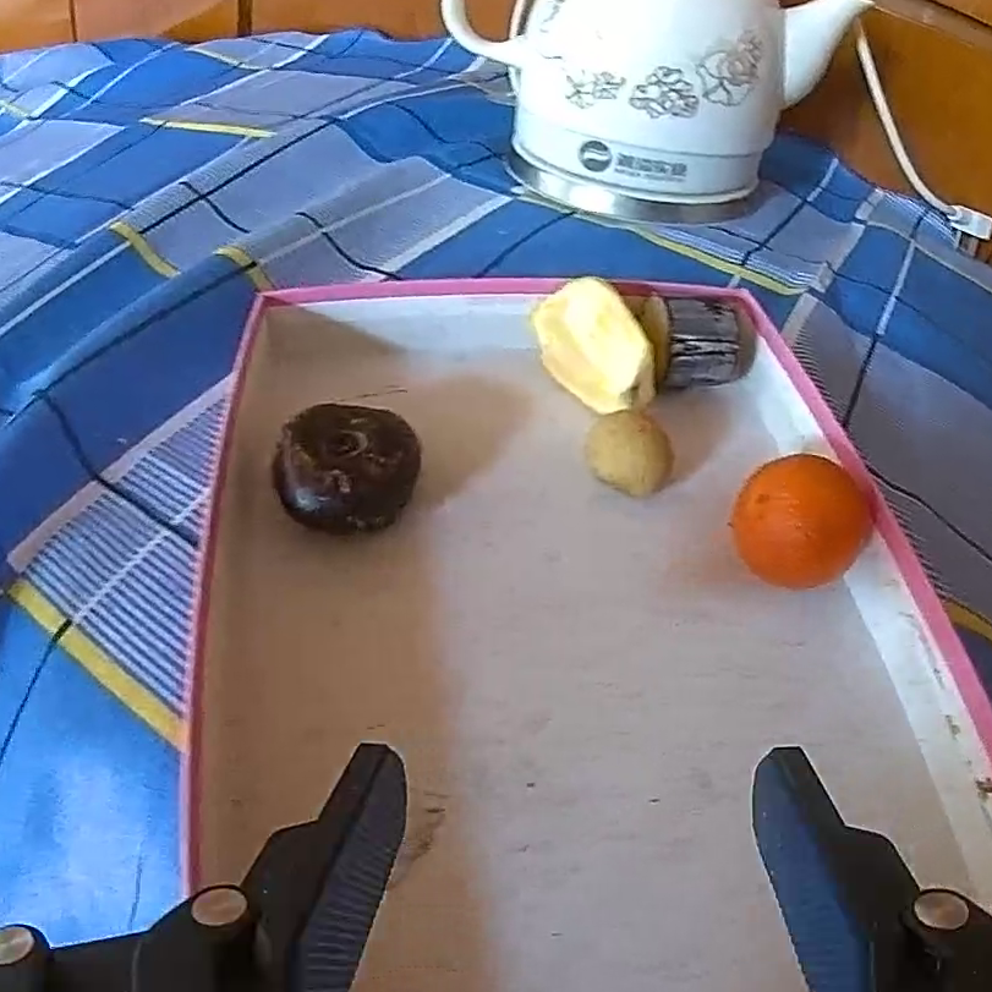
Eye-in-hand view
What width must the gripper clear to close on the small tan fruit @ x=626, y=445, in centimeters? Just the number.
2.8
Camera-to-white kettle range, in centimeters? Just the number.
30.8
